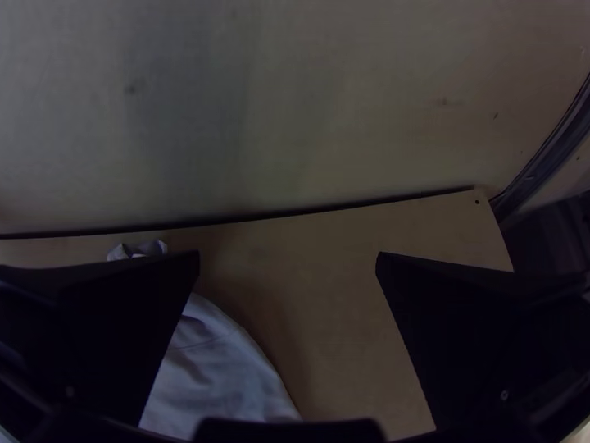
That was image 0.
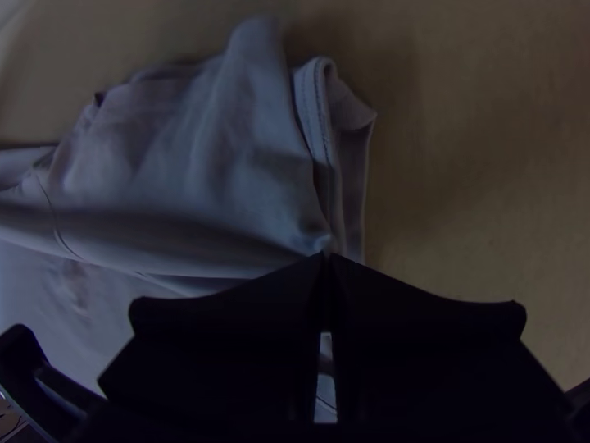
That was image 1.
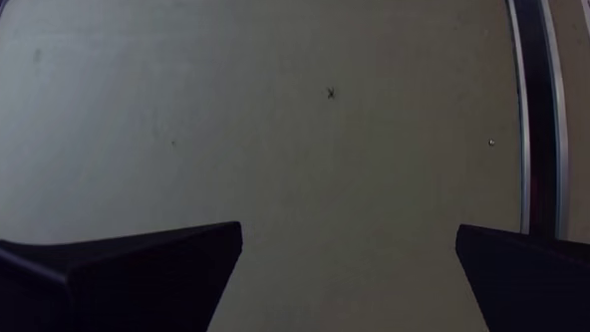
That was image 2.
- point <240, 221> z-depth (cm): 59
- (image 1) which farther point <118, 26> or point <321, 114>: point <118, 26>
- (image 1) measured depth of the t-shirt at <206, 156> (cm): 13
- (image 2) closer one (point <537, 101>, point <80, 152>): point <537, 101>
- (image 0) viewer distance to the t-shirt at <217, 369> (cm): 25
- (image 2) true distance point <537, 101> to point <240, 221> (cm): 61
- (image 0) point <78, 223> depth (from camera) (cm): 32
